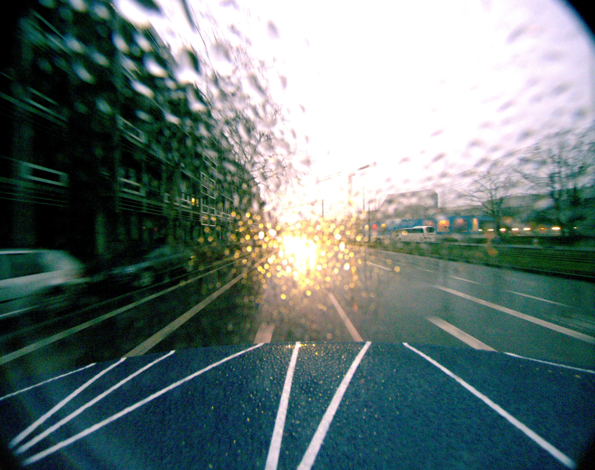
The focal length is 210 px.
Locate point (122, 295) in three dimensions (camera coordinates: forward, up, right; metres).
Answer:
(6.37, -1.78, -5.37)

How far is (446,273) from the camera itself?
1308 centimetres

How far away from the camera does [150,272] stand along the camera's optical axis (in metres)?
7.10

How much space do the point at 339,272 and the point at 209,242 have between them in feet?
85.5

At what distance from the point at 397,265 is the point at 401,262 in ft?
3.23

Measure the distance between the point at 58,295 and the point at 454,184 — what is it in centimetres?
1816

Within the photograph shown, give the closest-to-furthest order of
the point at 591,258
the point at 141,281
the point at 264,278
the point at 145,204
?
the point at 141,281, the point at 264,278, the point at 591,258, the point at 145,204

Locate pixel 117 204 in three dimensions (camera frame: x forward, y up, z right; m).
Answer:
(13.30, 2.09, -11.52)

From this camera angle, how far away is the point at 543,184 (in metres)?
30.7

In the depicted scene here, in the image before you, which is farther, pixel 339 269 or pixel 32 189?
pixel 32 189

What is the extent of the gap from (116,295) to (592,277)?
1489cm

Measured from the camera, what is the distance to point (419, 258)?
13305 mm

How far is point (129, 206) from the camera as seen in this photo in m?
14.4

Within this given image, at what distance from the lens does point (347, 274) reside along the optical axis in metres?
8.82

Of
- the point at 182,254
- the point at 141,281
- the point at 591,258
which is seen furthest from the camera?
the point at 591,258

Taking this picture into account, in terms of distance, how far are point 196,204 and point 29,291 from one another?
889 inches

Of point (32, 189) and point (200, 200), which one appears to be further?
point (200, 200)

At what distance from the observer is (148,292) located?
6822 mm

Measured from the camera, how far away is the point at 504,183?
104ft

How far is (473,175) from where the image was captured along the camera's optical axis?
3714 cm

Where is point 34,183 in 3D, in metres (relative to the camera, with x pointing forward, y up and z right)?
(11.98, 3.11, -15.15)

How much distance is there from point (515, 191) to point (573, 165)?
602 cm

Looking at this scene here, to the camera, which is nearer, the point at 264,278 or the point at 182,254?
the point at 264,278
